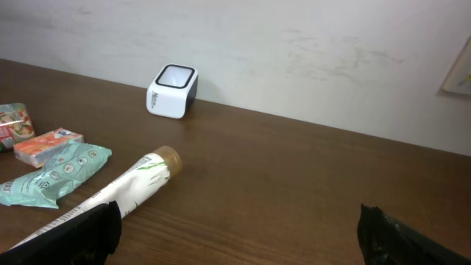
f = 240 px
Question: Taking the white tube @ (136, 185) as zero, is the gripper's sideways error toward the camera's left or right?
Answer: right

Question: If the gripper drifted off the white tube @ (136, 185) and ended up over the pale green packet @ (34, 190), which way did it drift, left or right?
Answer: left

